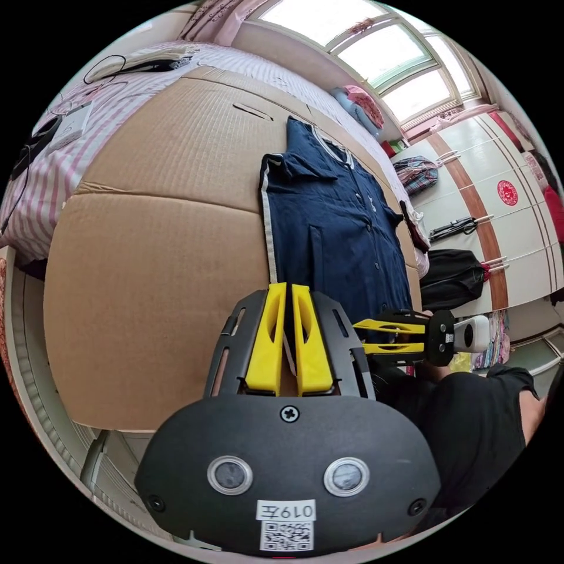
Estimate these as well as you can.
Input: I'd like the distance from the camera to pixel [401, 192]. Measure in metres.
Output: 1.480 metres
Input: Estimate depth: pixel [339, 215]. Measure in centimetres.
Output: 43.2 centimetres
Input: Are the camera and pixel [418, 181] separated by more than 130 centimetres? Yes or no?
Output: yes
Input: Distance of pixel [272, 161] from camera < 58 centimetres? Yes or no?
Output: yes
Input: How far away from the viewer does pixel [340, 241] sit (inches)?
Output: 15.7 inches
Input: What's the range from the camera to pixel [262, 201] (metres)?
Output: 0.291 metres
